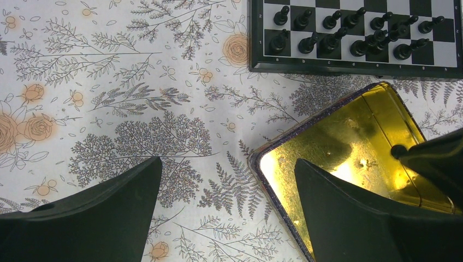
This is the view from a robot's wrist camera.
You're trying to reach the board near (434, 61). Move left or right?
Right
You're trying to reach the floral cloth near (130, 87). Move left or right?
Left
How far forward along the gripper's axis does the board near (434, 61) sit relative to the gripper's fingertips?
7.1 in
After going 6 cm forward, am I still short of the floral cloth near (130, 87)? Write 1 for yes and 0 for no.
1
